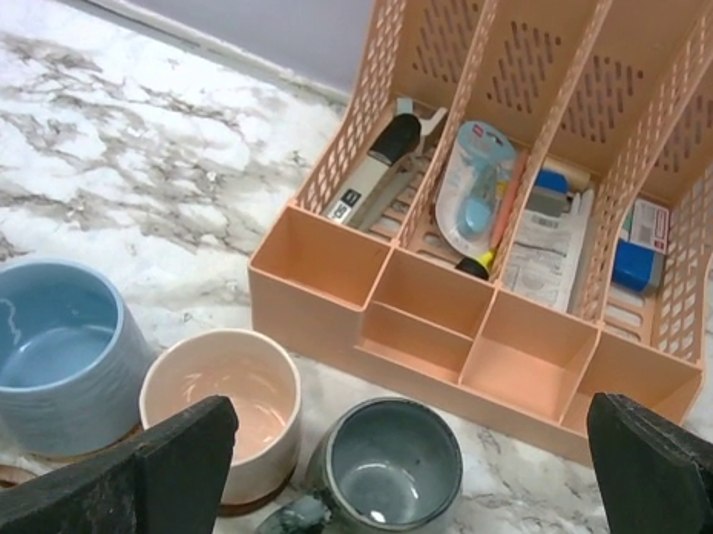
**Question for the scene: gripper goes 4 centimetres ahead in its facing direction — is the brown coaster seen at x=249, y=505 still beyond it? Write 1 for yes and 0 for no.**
1

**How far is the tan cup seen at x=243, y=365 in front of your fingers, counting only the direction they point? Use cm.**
About 15.1 centimetres, forward only.

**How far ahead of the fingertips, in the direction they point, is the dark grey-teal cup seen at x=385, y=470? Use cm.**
About 11.4 centimetres along the axis.

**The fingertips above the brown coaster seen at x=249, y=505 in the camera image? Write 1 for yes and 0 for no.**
1.

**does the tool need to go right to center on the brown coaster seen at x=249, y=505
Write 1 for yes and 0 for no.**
0

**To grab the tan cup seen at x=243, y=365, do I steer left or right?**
The answer is left.

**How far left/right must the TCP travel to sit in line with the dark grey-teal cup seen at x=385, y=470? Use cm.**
Roughly 2.8 centimetres left.

